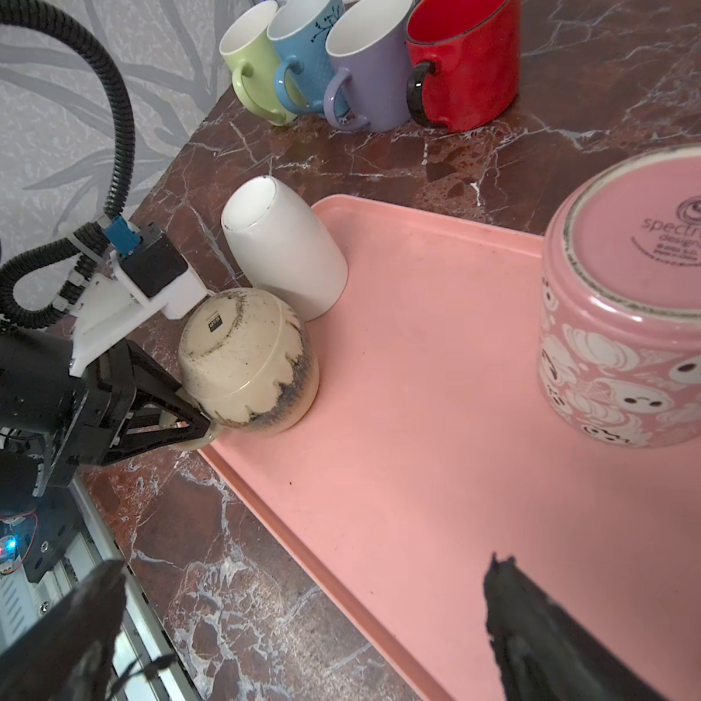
<question>would the beige mug @ (246,357) be more than 6 cm across
a: No
b: Yes</question>
<answer>b</answer>
<question>What would the white mug @ (282,256) measure tip to tip?
a: 12.0 cm
b: 23.7 cm</question>
<answer>a</answer>
<question>For the beige mug @ (246,357) and the pink patterned mug @ (663,340), which is farther from the camera?
a: the beige mug
b: the pink patterned mug</question>
<answer>a</answer>
<question>In the real world, how wide is the white mug @ (282,256)?
a: 4.5 cm
b: 12.3 cm
c: 7.4 cm
d: 2.7 cm</question>
<answer>c</answer>
<question>Of the pink tray and the white mug @ (282,256), which has the smaller depth?
a: the pink tray
b: the white mug</question>
<answer>a</answer>
